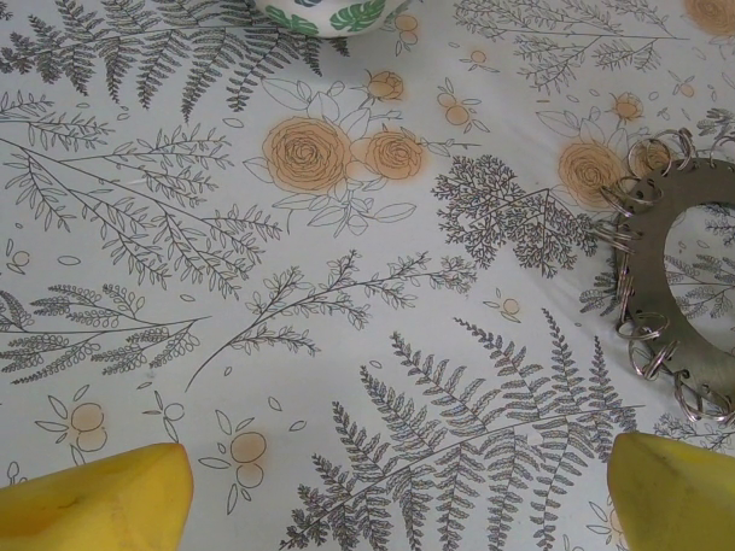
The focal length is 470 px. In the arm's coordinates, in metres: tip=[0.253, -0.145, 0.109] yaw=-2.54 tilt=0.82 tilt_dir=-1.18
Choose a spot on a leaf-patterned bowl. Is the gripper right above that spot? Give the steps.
Leaf-patterned bowl: pixel (328, 18)
Going straight down, the gripper lands at: (344, 460)
Offset right in the image: about -0.017 m
Offset up in the image: about 0.175 m
Image right, in the arm's axes = (cos(yaw), sin(yaw)) = (cos(-2.54), sin(-2.54)) = (-0.824, -0.566)
Image up, in the arm's axes = (-sin(yaw), cos(yaw)) = (0.566, -0.824)
Move = offset right * image right + offset up * image up = -0.017 * (-0.824, -0.566) + 0.175 * (0.566, -0.824) = (0.113, -0.135) m
Target = tip + move = (0.253, -0.145) + (0.113, -0.135) = (0.366, -0.280) m
Distance to move = sqrt(0.113^2 + (-0.135)^2) = 0.176 m
Lined up (within 0.02 m)? 0.176 >= 0.02, so no
